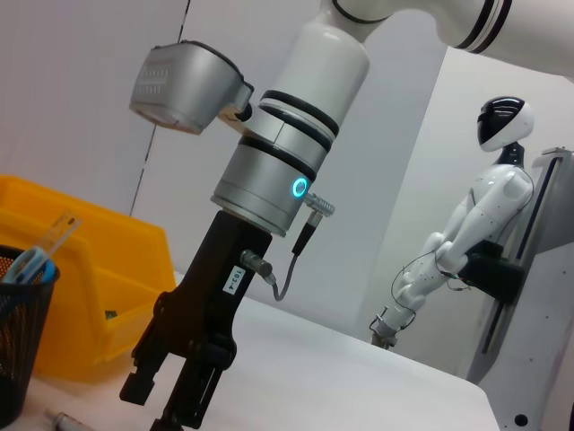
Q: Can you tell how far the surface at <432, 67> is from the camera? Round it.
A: Estimated at 80 cm.
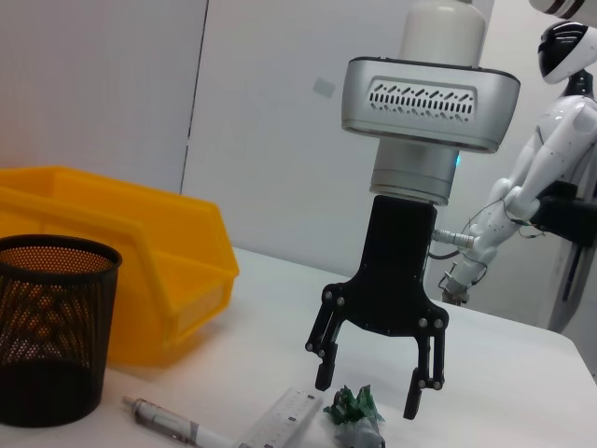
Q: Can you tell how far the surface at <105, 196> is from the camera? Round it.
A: Estimated at 57 cm.
